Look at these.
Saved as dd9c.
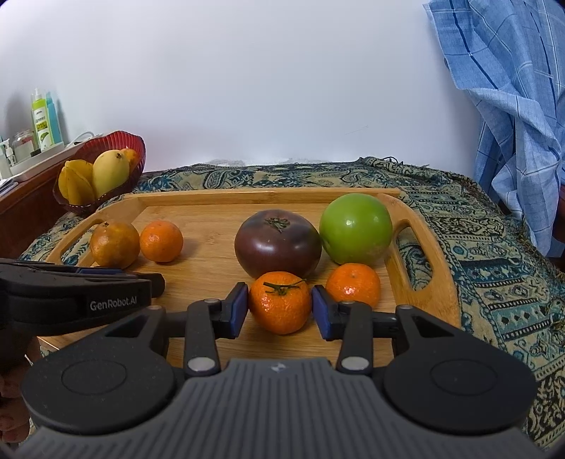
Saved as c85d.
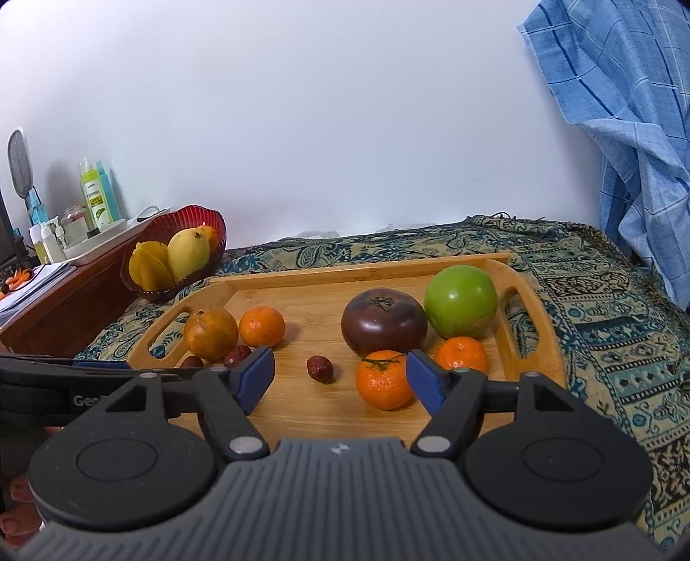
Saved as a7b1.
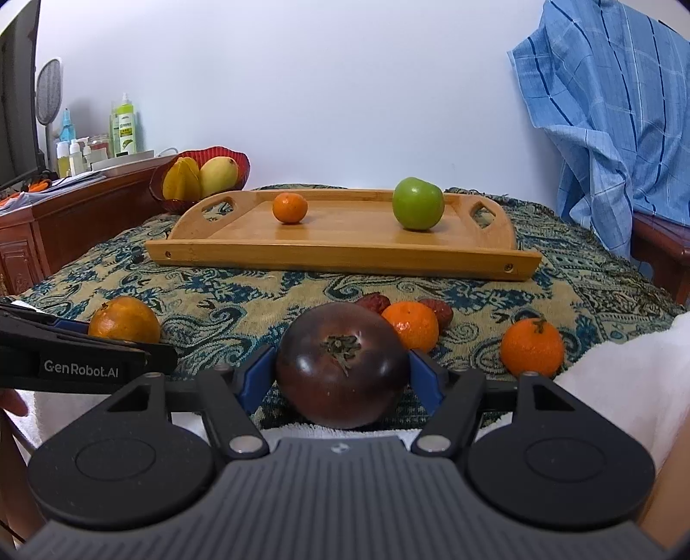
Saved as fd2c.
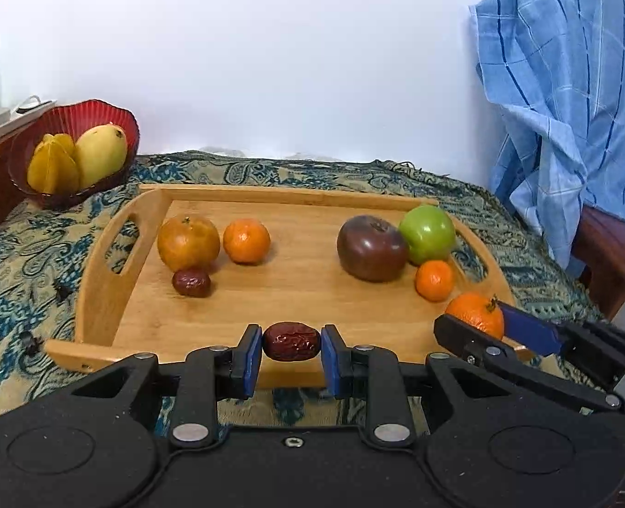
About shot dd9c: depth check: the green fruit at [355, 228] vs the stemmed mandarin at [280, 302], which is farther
green fruit
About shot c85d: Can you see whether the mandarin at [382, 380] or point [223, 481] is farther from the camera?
mandarin at [382, 380]
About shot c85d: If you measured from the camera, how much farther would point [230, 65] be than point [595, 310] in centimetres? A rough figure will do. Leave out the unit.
30
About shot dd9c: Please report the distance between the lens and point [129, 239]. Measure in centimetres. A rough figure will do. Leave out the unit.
21
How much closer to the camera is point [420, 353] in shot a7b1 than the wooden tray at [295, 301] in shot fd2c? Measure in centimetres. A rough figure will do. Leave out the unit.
15
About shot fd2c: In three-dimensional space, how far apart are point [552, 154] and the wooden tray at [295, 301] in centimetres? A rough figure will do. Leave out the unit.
54
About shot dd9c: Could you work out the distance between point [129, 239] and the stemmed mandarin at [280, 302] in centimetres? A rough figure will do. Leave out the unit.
16
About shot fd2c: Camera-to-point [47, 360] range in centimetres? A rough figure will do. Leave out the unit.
19
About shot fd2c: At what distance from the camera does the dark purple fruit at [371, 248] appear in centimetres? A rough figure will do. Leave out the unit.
28
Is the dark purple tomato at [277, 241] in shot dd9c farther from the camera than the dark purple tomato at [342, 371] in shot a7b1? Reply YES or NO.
YES
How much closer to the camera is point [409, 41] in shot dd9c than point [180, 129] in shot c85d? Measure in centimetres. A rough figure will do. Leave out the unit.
21
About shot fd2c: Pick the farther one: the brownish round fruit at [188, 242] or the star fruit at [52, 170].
star fruit
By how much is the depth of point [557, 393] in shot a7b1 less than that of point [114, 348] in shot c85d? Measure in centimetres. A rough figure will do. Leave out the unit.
29
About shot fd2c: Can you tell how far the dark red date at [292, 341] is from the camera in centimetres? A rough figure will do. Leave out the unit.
14
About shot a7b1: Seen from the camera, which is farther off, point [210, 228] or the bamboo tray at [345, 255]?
point [210, 228]
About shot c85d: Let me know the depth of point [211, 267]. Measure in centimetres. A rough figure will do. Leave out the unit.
50
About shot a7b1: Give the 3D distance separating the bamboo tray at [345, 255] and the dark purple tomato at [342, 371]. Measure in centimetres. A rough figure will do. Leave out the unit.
16
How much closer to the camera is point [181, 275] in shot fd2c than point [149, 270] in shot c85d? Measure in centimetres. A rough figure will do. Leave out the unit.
19
